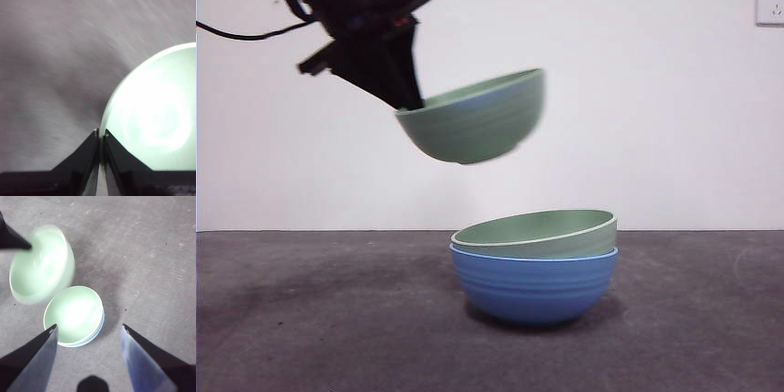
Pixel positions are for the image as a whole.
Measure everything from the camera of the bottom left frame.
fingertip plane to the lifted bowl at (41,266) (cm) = 34.2
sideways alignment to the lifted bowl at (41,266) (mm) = left by 120
